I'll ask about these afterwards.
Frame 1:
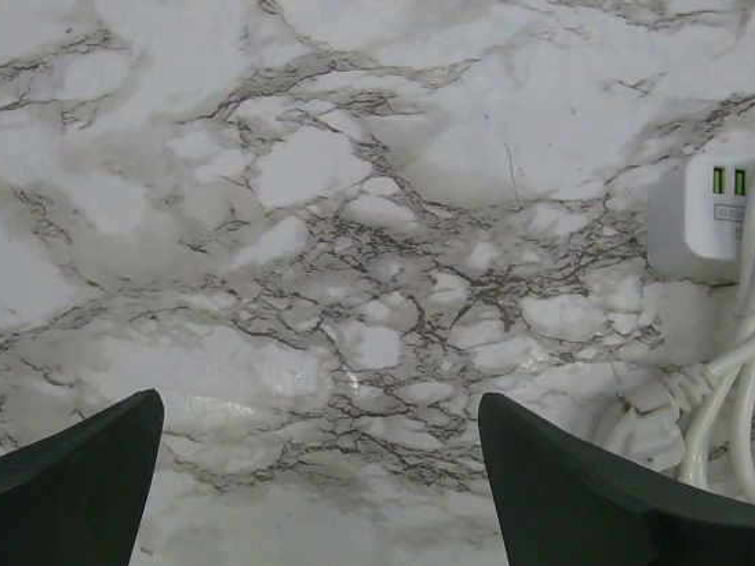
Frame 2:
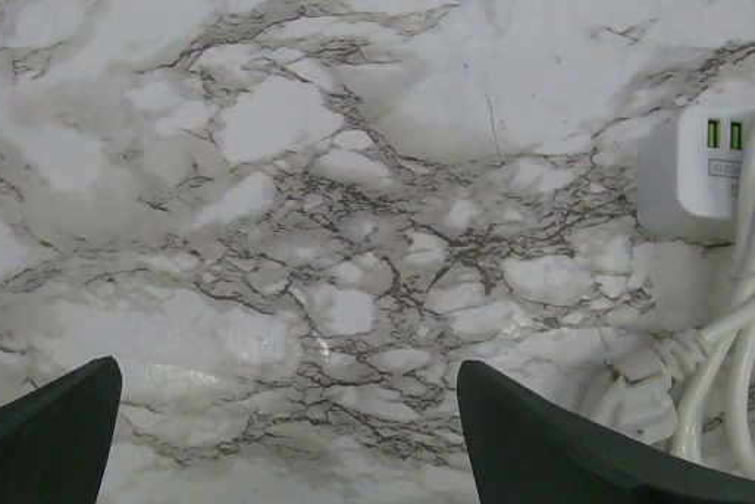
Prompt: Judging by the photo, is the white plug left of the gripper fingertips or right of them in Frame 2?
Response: Right

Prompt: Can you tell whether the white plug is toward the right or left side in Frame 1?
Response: Right

